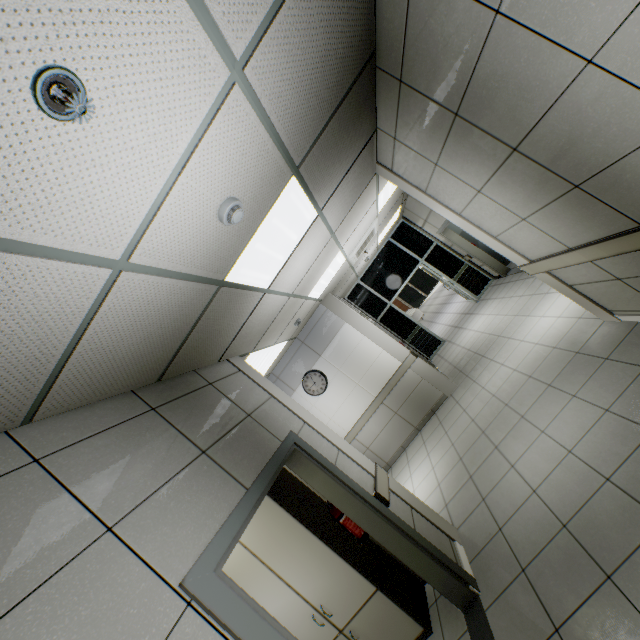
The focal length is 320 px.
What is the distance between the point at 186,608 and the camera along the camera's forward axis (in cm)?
139

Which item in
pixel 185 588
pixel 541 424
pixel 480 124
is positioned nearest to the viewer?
pixel 185 588

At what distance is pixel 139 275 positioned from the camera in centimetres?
165

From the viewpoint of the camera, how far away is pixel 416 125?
2.76 m

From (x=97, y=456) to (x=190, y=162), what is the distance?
1.61 meters

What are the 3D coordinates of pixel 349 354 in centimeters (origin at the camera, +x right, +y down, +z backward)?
(64, 75, -694)

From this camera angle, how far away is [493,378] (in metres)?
5.33

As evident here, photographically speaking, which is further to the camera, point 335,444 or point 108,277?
point 335,444

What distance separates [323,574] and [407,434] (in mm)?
4068

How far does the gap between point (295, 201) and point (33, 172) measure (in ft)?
6.24

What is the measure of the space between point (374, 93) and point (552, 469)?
3746 mm

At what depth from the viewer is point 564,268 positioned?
3340 millimetres

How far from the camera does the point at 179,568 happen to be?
1510 mm

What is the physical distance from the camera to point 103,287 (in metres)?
1.51

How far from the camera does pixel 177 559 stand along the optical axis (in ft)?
5.05

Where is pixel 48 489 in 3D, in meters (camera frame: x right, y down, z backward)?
(-1.24, 0.77, -1.46)

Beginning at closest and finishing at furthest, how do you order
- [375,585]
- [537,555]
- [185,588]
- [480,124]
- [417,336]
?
[185,588]
[480,124]
[537,555]
[375,585]
[417,336]

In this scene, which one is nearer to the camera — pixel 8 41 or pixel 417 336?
pixel 8 41

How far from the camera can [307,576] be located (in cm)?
316

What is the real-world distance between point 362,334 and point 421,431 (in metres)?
2.34

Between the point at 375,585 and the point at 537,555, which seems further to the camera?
the point at 375,585

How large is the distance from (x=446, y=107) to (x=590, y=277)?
2.25 m

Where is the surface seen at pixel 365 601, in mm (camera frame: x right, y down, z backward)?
(436, 2697, -3066)
